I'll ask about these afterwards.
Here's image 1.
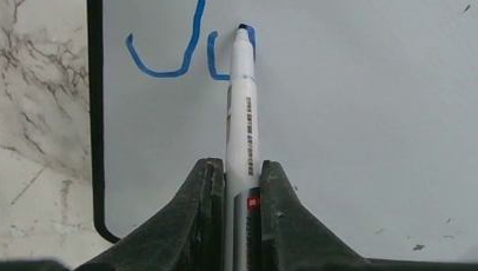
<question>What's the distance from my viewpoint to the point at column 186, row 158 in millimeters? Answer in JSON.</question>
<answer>{"result_mm": 243}</answer>
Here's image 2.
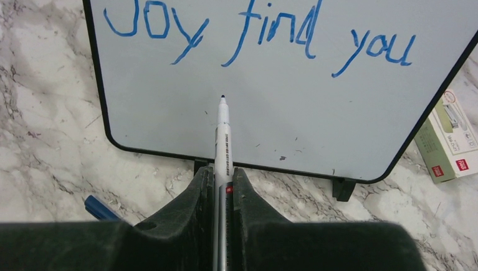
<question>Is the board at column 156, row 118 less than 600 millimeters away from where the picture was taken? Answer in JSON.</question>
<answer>{"result": true}</answer>
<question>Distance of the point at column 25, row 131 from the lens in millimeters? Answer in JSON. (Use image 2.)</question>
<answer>{"result_mm": 296}</answer>
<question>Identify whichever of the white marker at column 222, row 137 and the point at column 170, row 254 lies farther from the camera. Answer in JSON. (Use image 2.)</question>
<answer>{"result": "white marker at column 222, row 137"}</answer>
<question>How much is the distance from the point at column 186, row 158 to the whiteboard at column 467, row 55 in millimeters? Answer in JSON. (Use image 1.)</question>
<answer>{"result_mm": 132}</answer>
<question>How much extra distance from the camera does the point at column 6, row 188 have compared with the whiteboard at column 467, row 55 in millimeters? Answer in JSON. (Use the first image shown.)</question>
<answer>{"result_mm": 105}</answer>
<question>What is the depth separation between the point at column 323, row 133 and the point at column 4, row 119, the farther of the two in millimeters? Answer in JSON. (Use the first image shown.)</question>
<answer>{"result_mm": 84}</answer>
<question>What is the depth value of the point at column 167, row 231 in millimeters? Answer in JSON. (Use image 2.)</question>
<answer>{"result_mm": 71}</answer>
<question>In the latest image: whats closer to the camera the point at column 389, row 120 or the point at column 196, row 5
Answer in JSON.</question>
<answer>{"result": "point at column 196, row 5"}</answer>
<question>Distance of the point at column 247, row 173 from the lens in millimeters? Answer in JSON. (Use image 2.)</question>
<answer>{"result_mm": 311}</answer>
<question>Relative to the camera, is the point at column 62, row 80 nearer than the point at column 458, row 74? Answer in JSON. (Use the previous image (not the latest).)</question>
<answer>{"result": false}</answer>
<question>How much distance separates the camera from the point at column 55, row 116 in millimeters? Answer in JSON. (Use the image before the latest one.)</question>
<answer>{"result_mm": 321}</answer>
